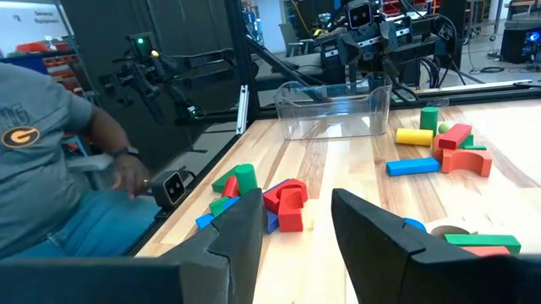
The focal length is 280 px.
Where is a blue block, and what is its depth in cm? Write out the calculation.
Location: (416, 165)
Opposite edges: (386, 169), (439, 164)
Apparent span = √((439 - 386)² + (169 - 164)²) = 53 px
Physical span ≈ 8.0 cm
Depth = focal length · physical span / apparent span = 280 · 8.0 / 53 = 42.3 cm
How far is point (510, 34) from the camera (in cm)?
354.3
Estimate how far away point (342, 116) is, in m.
0.584
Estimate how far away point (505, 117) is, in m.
0.569
